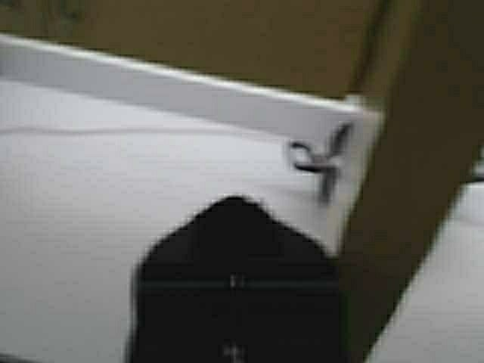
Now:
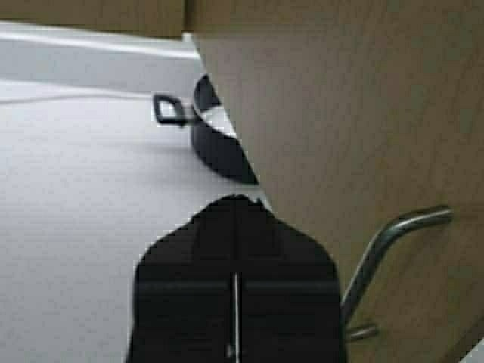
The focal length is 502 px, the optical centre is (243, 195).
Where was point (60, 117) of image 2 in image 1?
[191, 148]
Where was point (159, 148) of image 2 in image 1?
[282, 189]
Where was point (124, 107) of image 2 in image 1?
[251, 144]
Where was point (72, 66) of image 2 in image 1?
[207, 101]
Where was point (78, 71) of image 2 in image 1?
[212, 106]
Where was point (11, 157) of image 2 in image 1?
[146, 183]
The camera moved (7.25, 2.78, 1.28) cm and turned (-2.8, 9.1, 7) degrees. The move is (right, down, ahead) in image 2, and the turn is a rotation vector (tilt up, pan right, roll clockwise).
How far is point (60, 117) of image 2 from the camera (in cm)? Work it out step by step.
Same point in image 1: (191, 148)
Lens distortion: small
Corrected for the turn = (191, 148) rotated by (2.8, -9.1, -7) degrees = (101, 133)
Disparity in x = 101 - 60 = 41 px
Pixels from centre = 101 - 243 = -142 px
Depth = (focal length × move right - pixels from centre × move ahead) / disparity = (502 × 7.25 - (-142) × 1.28) / 41 = (3639.5 - (-181.76)) / 41 = 3821.26 / 41 = 93.2 cm
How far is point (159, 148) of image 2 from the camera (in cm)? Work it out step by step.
Same point in image 1: (282, 189)
Lens distortion: small
Corrected for the turn = (282, 189) rotated by (2.8, -9.1, -7) degrees = (200, 165)
Disparity in x = 200 - 159 = 41 px
Pixels from centre = 200 - 243 = -43 px
Depth = (focal length × move right - pixels from centre × move ahead) / disparity = (502 × 7.25 - (-43) × 1.28) / 41 = (3639.5 - (-55.04)) / 41 = 3694.54 / 41 = 90.1 cm
